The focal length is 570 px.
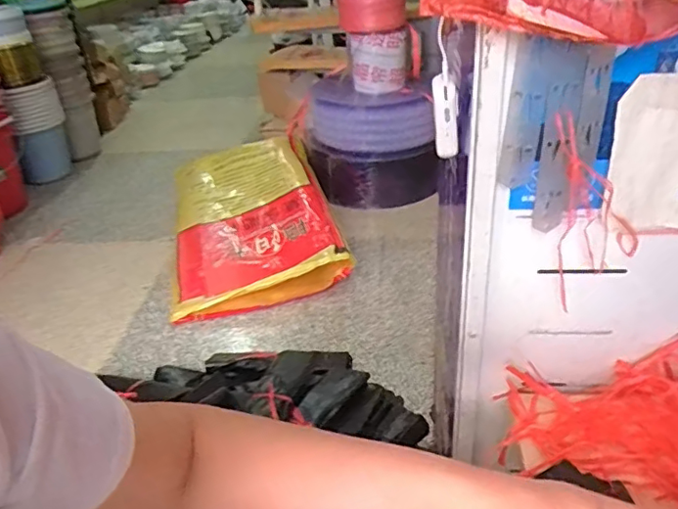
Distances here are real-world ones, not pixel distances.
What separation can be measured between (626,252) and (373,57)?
140.9 centimetres

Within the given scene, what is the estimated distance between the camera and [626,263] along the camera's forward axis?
22.67 inches

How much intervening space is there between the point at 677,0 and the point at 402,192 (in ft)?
5.195

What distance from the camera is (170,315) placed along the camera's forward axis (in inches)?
60.74

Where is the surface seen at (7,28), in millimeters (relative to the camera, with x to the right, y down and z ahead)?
(-1234, -839, 2101)

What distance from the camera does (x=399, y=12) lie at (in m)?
1.849

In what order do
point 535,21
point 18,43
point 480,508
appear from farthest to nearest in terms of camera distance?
point 18,43, point 535,21, point 480,508

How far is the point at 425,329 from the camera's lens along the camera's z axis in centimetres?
143.7

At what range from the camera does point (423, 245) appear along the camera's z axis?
1818mm

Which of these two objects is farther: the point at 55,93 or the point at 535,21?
the point at 55,93

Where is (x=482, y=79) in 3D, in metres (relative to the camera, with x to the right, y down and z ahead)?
(0.122, -0.148, 0.479)

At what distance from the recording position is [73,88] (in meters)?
2.457

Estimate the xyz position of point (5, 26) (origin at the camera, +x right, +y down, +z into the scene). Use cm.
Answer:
(-123.1, -83.9, 208.5)

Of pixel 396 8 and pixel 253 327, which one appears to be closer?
pixel 253 327

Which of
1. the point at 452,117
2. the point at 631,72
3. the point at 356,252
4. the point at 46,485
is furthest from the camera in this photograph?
the point at 356,252

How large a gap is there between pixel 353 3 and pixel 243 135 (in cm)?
107.1

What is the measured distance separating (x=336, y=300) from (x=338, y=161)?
23.45 inches

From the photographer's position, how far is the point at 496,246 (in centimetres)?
57.8

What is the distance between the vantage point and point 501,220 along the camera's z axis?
1.835ft

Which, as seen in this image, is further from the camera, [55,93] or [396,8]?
[55,93]

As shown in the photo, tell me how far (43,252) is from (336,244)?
1052 millimetres

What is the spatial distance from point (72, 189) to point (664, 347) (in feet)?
7.794

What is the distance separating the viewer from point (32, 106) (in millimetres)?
2176
